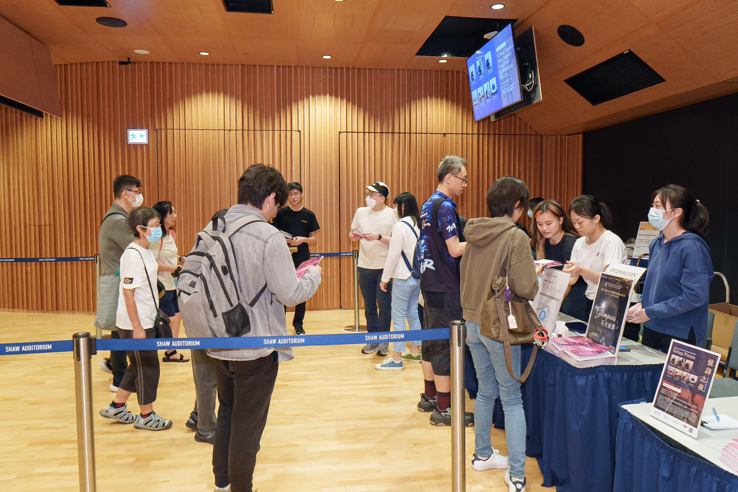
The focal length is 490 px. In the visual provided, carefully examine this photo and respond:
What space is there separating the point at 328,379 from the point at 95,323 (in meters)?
2.13

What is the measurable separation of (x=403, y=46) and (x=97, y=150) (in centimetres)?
485

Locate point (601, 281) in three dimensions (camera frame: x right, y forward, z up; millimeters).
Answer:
(1262, 2681, -191)

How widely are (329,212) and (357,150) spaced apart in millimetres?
1083

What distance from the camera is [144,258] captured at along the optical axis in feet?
10.6

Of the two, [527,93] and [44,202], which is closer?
[527,93]

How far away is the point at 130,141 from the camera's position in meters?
7.40

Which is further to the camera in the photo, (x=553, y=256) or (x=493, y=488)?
(x=553, y=256)

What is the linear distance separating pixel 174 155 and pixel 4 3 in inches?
107

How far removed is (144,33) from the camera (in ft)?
20.1

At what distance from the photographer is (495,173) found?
320 inches

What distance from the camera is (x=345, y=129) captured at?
7.76m

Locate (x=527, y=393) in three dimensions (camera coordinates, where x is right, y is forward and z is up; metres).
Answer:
(0.98, 3.07, -0.91)

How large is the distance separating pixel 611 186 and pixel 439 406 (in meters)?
5.30

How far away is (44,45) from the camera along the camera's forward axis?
6.49 meters

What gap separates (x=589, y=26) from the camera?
5.12m

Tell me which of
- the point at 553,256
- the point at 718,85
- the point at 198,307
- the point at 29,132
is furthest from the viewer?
the point at 29,132

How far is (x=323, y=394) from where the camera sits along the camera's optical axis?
13.7ft

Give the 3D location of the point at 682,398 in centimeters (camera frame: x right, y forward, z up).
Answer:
(112, 177, -54)

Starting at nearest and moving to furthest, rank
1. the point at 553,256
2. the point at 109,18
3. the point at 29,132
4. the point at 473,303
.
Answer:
the point at 473,303 < the point at 553,256 < the point at 109,18 < the point at 29,132

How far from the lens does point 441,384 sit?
361cm

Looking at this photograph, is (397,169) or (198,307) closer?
(198,307)

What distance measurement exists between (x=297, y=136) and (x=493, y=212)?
554 centimetres
